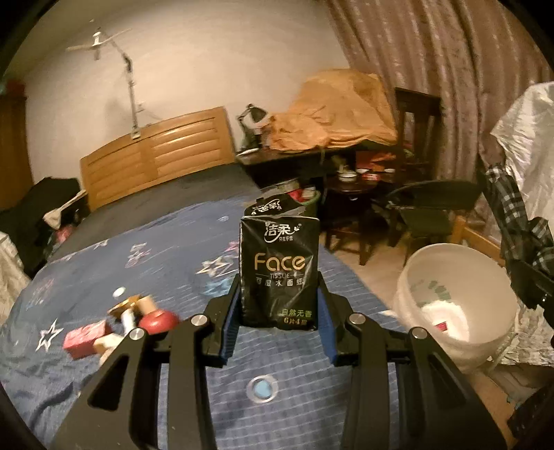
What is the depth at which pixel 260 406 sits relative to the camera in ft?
0.600

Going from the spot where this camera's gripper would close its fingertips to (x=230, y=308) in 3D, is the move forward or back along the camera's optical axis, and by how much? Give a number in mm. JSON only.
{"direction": "back", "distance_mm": 45}

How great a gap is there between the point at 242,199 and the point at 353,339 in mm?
836

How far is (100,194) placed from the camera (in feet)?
4.692

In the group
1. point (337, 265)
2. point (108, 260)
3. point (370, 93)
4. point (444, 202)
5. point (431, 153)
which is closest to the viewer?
point (337, 265)

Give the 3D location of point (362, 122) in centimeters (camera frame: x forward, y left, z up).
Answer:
(123.6, -56.2, 72.3)

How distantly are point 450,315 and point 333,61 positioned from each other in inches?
92.24

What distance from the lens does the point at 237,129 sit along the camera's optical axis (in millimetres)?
1747

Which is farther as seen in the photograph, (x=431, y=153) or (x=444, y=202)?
(x=431, y=153)

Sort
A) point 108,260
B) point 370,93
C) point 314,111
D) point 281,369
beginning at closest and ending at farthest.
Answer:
point 281,369 < point 108,260 < point 370,93 < point 314,111

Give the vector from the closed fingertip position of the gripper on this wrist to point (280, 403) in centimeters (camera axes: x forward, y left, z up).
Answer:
(5.3, -0.2, -16.6)

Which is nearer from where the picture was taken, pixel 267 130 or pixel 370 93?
pixel 370 93

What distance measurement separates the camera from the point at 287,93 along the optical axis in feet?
5.688

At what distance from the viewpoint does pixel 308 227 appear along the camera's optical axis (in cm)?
11.0

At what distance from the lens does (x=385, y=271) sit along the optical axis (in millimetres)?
1093

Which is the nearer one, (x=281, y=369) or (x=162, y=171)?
(x=281, y=369)

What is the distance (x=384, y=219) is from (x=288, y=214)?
1.532 meters

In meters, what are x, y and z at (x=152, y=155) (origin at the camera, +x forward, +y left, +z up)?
(1.525, 1.093, 0.631)

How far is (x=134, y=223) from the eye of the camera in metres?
0.917

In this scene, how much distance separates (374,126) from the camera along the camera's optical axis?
1.177 metres

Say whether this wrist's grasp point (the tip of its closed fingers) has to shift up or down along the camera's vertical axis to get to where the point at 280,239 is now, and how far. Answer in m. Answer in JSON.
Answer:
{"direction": "up", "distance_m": 0.029}

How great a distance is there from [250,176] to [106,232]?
952mm

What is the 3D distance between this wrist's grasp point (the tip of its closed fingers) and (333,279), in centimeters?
26.9

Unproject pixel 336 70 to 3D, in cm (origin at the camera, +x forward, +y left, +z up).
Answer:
(140.6, -49.1, 135.7)

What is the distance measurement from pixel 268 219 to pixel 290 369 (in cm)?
21.0

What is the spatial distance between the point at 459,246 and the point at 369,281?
2.547ft

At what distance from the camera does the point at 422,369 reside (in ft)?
0.147
